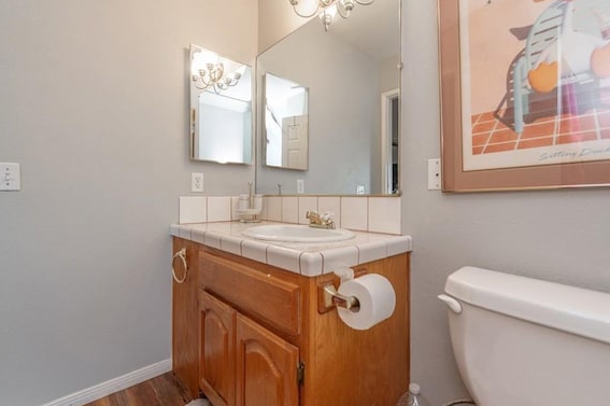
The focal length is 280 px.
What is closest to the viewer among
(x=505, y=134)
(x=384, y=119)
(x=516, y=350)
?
(x=516, y=350)

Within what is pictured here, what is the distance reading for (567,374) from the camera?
1.86 ft

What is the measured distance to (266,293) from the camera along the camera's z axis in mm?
856

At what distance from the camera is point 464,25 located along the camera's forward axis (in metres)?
0.86

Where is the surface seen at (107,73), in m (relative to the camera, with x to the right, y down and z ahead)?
(-0.91, -0.60, 1.32)

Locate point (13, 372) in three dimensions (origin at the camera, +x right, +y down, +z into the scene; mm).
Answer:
(-1147, 664, 1180)

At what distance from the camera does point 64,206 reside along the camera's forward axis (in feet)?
4.11

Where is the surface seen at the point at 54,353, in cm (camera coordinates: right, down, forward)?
(-106, 64, 126)

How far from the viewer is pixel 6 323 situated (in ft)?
3.81

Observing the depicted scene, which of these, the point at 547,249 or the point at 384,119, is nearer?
the point at 547,249

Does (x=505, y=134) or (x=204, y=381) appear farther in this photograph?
(x=204, y=381)

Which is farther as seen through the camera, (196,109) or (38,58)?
(196,109)

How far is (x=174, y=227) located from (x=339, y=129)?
975 mm

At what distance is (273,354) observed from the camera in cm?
83

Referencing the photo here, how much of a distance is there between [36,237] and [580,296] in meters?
1.82

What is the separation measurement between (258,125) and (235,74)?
0.33 m

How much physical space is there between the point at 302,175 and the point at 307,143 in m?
0.17

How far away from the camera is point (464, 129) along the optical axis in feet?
2.87

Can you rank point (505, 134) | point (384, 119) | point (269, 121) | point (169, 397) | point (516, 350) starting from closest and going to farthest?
point (516, 350)
point (505, 134)
point (384, 119)
point (169, 397)
point (269, 121)

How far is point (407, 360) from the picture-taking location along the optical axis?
104 cm

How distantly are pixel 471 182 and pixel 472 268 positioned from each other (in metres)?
0.27

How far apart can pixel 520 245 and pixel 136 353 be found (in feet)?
5.69

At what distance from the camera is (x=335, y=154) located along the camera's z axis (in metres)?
1.36
